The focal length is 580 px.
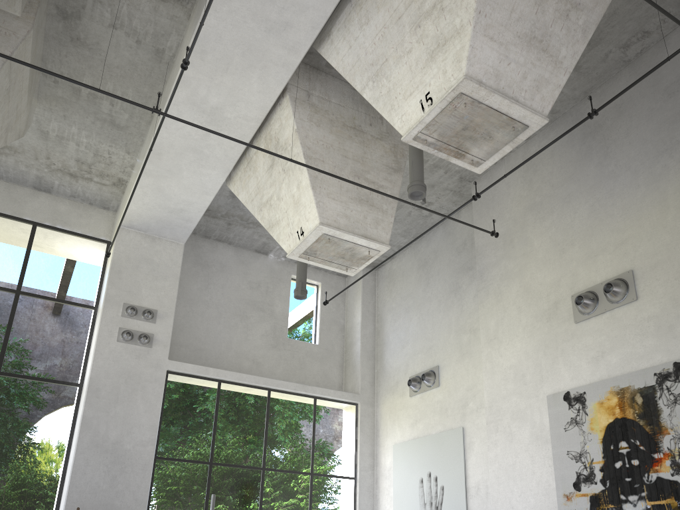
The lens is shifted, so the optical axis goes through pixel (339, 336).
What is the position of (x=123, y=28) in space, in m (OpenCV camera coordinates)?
(-3.16, -4.49, 8.53)

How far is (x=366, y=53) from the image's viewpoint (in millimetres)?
7130

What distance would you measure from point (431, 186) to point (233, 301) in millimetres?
5331

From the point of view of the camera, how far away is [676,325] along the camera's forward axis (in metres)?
7.34

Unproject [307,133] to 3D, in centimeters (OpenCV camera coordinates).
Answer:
(-48, -298, 859)

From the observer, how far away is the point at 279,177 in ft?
29.8

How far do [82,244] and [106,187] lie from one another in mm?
16628

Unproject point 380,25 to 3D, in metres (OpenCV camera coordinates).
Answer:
(0.48, -3.65, 6.85)

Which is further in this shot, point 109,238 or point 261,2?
point 109,238

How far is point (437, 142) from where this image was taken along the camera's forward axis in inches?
263

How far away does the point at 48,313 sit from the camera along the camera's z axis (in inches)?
1171

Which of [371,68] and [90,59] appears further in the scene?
[90,59]

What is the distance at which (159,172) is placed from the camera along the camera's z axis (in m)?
10.5

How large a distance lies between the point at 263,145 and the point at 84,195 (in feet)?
17.2

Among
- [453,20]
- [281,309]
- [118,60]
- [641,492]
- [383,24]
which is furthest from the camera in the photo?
[281,309]

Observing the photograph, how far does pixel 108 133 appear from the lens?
10.7 metres

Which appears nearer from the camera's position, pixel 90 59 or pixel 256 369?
pixel 90 59

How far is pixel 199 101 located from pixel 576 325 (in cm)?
659

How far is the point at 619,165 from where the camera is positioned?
8.62m

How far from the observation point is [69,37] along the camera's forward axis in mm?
8696

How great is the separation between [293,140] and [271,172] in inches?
33.2

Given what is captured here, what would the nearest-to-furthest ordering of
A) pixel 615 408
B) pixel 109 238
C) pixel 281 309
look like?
pixel 615 408 < pixel 109 238 < pixel 281 309

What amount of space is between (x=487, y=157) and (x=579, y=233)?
2.91m
